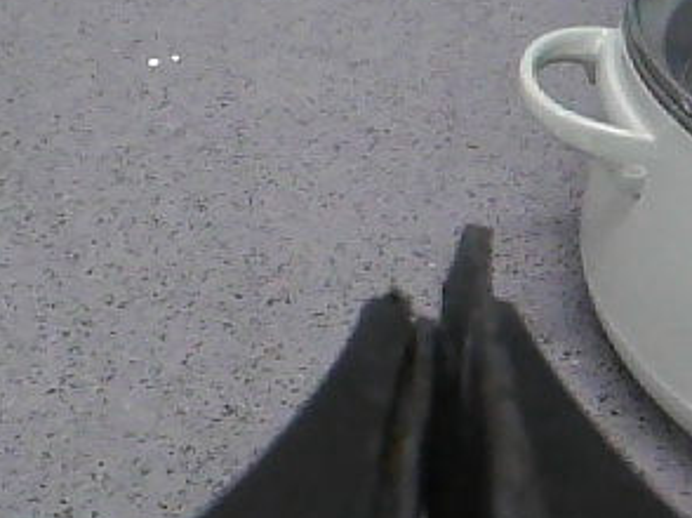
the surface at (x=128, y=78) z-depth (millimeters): 613
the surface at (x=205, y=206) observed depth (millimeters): 530
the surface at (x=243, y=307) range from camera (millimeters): 479
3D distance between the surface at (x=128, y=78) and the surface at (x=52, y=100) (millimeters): 39
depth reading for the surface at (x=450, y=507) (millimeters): 109
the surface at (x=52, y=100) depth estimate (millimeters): 598
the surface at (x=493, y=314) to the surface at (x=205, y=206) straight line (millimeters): 417
